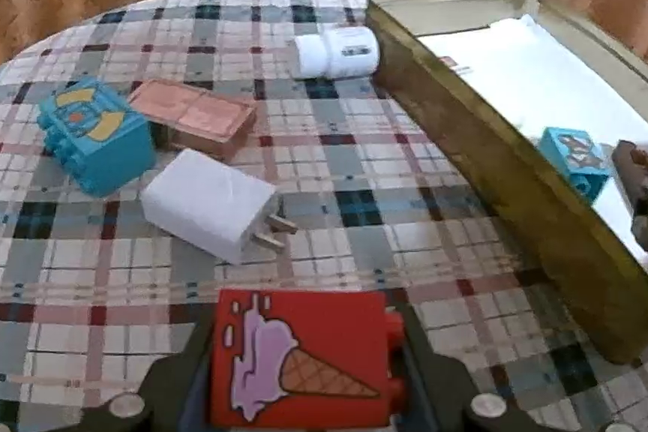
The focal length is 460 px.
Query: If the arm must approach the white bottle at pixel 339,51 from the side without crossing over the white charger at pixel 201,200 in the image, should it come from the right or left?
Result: Right.
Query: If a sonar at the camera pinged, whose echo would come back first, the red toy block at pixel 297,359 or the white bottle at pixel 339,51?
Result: The red toy block.
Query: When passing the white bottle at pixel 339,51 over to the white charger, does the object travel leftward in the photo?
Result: Yes.
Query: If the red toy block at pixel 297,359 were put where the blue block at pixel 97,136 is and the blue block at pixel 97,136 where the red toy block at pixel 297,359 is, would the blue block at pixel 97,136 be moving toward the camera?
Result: Yes.
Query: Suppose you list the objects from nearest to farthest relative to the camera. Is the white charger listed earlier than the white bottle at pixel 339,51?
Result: Yes.
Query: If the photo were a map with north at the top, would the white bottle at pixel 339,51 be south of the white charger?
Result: No.
